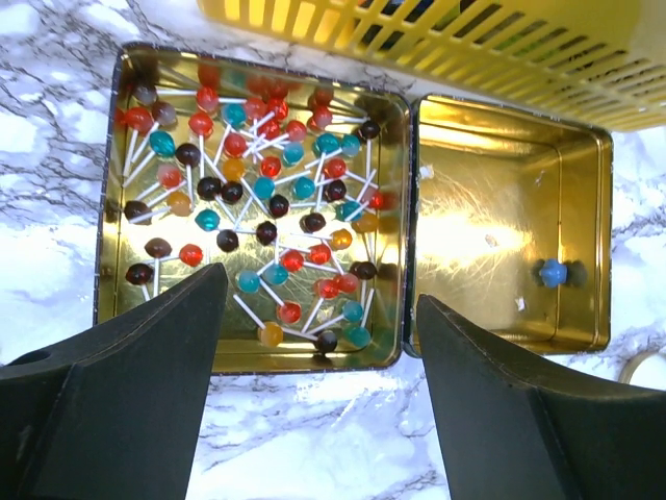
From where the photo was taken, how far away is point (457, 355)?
102mm

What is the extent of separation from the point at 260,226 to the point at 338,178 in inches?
2.62

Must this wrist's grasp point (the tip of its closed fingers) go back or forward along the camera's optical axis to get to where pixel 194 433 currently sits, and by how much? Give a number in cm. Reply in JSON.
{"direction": "back", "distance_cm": 2.8}

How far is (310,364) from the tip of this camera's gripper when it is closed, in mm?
119

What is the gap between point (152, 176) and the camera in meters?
0.256

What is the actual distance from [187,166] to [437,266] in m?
0.195

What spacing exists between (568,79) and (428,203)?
127mm

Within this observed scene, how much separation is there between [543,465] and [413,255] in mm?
198

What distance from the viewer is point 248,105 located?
27.6 cm

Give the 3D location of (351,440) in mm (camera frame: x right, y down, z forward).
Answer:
(11, 134, 294)

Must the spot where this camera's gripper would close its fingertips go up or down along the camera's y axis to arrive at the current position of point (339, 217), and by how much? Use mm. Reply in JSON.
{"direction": "up", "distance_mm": 46}

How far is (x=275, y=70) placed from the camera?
0.833 feet

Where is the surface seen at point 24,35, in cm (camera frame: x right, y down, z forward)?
(-18.3, -12.9, 23.8)

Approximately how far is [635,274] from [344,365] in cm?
31.5

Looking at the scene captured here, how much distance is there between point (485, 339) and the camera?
0.100 metres

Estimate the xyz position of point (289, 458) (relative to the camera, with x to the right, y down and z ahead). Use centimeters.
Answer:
(-3.2, 14.1, 28.0)

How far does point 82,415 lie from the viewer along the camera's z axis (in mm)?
67

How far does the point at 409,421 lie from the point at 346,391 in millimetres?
58

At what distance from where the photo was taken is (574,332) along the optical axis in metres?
0.332

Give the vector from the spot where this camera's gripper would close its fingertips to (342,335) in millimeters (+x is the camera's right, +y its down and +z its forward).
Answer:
(11, 39, 142)

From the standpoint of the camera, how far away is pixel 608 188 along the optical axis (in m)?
0.312

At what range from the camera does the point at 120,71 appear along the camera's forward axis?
0.227m

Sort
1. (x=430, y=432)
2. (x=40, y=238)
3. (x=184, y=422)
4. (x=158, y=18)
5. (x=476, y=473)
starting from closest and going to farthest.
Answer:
(x=476, y=473)
(x=184, y=422)
(x=40, y=238)
(x=158, y=18)
(x=430, y=432)

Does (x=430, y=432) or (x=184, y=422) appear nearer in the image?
(x=184, y=422)

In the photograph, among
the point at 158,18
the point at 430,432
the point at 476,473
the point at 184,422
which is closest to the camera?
the point at 476,473

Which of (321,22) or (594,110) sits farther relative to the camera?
(594,110)
